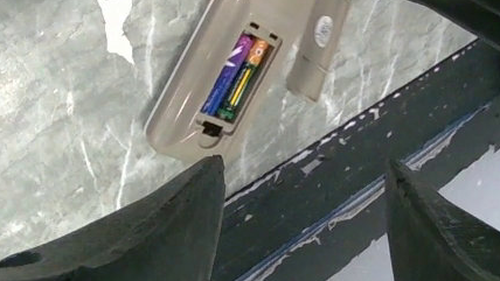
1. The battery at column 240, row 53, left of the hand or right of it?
The lateral correction needed for the battery at column 240, row 53 is to the left.
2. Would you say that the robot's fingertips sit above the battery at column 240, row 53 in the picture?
No.
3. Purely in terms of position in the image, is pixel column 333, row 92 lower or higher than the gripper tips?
Pixel column 333, row 92 is higher in the image.
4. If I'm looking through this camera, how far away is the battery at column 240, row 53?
The depth of the battery at column 240, row 53 is 24.4 cm.
